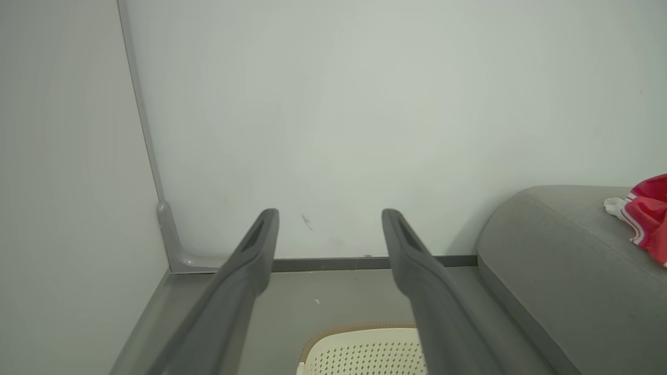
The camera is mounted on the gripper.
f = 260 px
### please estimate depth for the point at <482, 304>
71.3 cm

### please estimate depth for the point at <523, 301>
59.3 cm

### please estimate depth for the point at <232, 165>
60.3 cm

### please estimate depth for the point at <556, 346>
51.2 cm

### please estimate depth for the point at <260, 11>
46.9 cm

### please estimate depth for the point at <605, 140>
67.0 cm

